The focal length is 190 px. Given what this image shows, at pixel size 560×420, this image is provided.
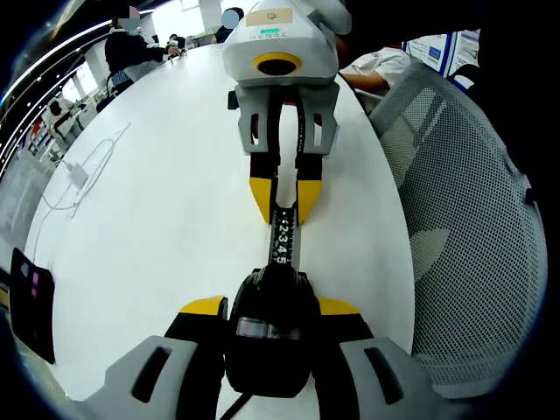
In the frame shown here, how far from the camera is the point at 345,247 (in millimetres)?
176

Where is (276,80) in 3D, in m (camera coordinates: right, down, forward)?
(0.000, -0.097, 0.110)

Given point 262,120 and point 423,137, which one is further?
point 423,137

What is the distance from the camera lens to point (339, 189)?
0.689 ft

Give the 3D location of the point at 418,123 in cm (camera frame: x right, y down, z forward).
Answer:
(21.0, -13.2, 18.9)

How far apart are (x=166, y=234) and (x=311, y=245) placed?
16.3 centimetres

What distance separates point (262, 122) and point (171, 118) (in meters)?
0.317

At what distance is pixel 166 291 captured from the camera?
15.7 cm

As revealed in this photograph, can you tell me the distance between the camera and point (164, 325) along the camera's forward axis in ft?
0.455

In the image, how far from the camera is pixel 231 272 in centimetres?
16.8

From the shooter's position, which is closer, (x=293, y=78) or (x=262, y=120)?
(x=293, y=78)

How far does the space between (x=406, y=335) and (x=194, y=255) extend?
0.790 feet

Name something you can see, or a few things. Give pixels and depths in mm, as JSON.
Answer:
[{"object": "tape measure", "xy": [267, 346], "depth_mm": 69}]

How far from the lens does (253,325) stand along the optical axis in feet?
0.255

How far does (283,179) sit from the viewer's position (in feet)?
0.721

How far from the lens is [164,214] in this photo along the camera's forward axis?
20.3cm

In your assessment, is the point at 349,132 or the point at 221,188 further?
the point at 349,132

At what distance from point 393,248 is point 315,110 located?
0.523 feet
